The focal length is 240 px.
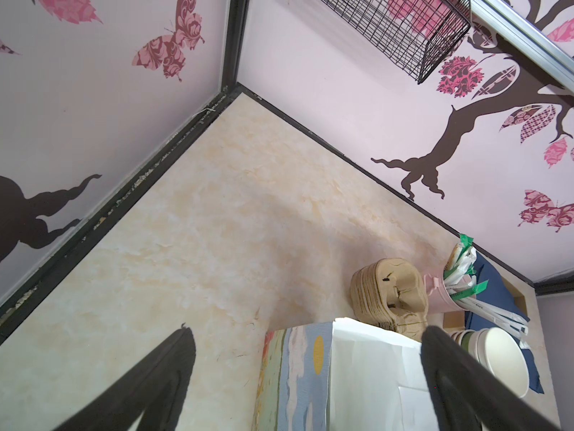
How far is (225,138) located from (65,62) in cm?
31.0

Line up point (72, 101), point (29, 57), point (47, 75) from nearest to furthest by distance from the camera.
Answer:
point (29, 57) → point (47, 75) → point (72, 101)

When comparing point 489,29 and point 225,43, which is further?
point 225,43

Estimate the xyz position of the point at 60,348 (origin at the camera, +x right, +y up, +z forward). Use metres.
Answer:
(-0.312, -0.172, 0.364)

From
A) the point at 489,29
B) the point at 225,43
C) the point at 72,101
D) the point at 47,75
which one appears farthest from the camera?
the point at 225,43

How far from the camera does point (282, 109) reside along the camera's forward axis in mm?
698

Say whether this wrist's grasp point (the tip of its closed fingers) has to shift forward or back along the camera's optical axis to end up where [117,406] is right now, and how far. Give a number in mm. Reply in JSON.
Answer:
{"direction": "back", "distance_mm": 31}

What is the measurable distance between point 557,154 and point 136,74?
878 mm

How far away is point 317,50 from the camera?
0.545m

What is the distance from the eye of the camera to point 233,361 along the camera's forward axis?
417 millimetres

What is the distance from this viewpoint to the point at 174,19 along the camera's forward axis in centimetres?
40.7

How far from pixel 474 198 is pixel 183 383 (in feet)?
2.742

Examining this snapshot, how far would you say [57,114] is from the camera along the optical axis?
32.6 centimetres

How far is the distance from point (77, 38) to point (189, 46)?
22.5 cm

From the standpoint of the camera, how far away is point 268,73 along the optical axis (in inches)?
24.95

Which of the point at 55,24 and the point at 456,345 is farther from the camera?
the point at 55,24

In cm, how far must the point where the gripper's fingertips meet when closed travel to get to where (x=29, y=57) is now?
37.9

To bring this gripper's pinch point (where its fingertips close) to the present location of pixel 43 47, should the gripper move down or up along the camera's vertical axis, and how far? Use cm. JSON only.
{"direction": "up", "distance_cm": 21.5}

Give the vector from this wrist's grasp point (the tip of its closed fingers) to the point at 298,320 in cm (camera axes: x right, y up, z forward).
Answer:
(1.7, -14.2, 37.8)

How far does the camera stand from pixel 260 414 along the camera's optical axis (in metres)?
0.370

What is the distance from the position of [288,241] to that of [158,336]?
0.274 m

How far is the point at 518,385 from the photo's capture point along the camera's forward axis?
0.346m

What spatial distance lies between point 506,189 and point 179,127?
877mm

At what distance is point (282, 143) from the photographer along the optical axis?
0.641 meters

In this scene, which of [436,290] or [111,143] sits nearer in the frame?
[111,143]

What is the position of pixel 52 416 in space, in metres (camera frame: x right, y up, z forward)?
(-0.295, -0.238, 0.339)

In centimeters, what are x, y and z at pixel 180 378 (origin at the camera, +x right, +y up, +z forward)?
(-3.8, -5.5, 9.3)
